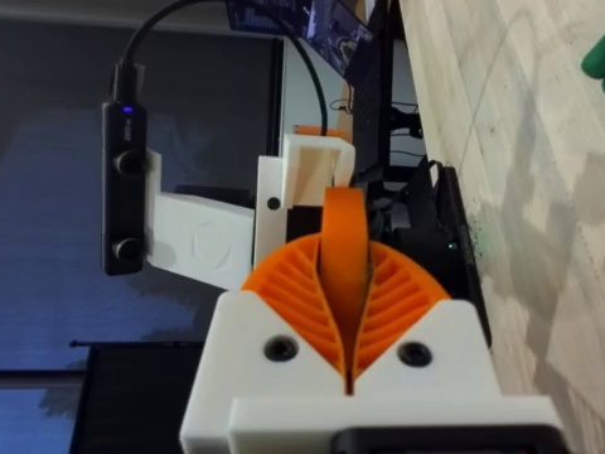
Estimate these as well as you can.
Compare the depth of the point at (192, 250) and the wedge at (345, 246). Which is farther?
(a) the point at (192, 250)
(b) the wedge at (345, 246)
a
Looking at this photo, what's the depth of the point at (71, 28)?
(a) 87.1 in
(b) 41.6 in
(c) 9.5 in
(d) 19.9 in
a
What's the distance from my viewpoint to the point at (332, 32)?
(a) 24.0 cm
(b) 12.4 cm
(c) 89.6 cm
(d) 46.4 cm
c
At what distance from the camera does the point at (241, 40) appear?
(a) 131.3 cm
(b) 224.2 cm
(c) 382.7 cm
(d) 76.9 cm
b
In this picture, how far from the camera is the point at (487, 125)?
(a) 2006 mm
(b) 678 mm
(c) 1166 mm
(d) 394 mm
d
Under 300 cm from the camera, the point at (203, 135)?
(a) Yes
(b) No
a
